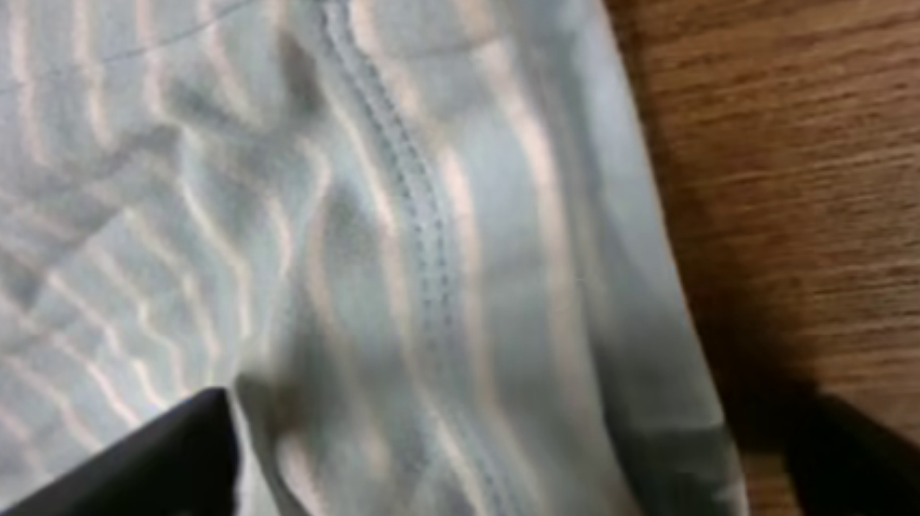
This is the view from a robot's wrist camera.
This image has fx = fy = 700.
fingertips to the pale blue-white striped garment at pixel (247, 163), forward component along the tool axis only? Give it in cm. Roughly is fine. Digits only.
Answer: 1
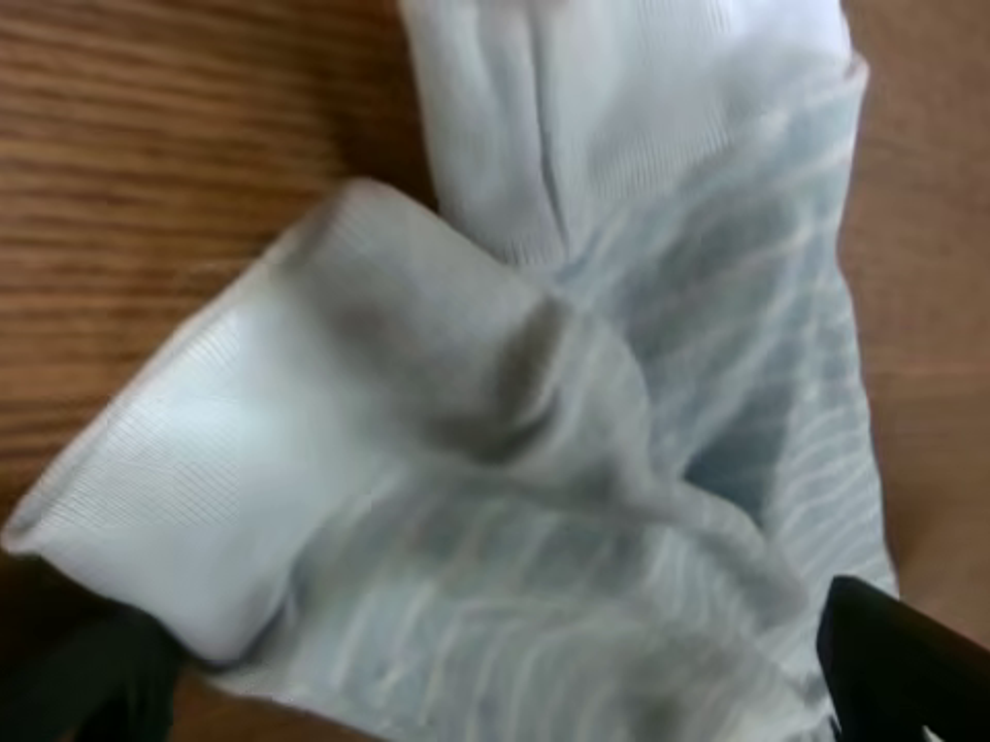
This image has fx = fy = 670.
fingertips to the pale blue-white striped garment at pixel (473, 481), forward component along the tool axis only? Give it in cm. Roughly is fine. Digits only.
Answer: 2
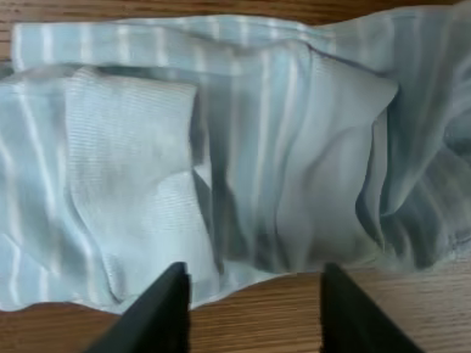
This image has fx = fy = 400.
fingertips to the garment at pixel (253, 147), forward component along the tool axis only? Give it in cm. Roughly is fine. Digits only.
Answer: 5
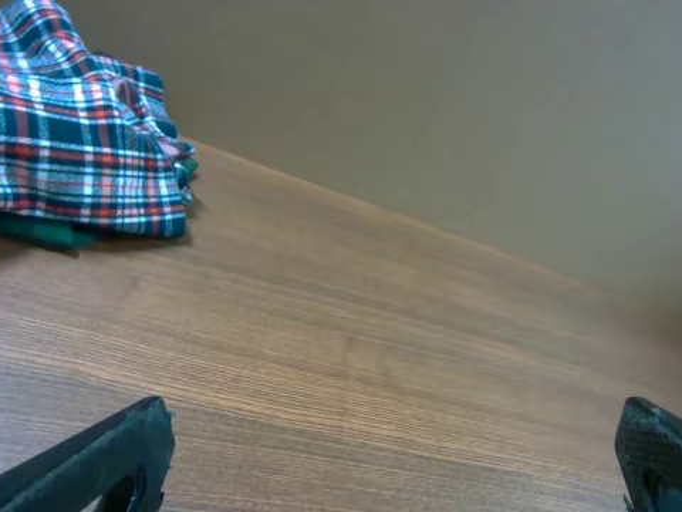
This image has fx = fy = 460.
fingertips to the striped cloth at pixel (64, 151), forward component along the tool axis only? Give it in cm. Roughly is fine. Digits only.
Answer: 24
